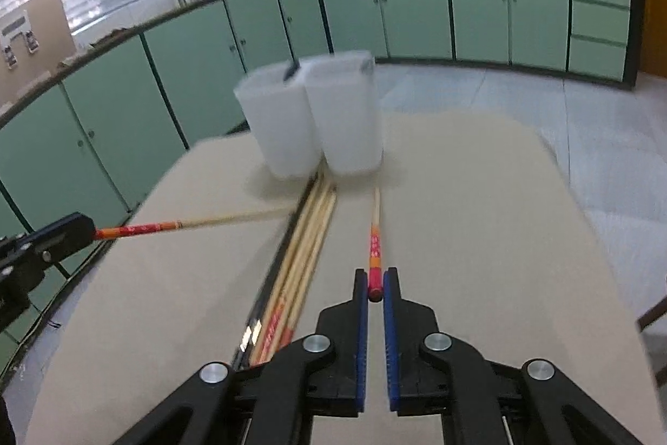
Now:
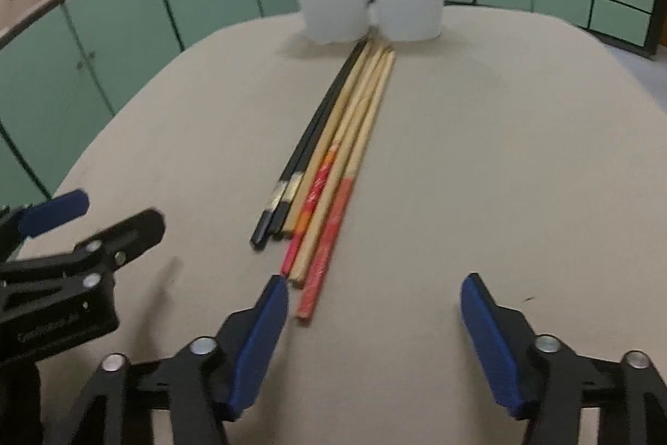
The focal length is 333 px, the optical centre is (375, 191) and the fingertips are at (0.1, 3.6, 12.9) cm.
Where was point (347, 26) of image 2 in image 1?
[299, 164]
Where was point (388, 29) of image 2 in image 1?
[334, 163]
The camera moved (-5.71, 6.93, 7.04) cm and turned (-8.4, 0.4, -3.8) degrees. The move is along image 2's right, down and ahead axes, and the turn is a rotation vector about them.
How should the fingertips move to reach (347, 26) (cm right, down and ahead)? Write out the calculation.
Match in image 1: (299, 164)
Lens distortion: too large to triangulate
Depth by eye: about 29.4 cm
Right of the camera: about -2.7 cm
Down from the camera: about -16.0 cm
Offset = (right, down, depth) - fingertips = (-2.7, -16.0, 29.4) - (0.1, 3.6, 12.9) = (-2.8, -19.6, 16.5) cm
Between the fingers? no
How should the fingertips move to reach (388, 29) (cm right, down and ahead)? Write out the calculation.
Match in image 1: (334, 163)
Lens distortion: too large to triangulate
Depth by eye: about 29.6 cm
Right of the camera: about 1.3 cm
Down from the camera: about -15.7 cm
Offset = (right, down, depth) - fingertips = (1.3, -15.7, 29.6) - (0.1, 3.6, 12.9) = (1.2, -19.3, 16.7) cm
Between the fingers? no
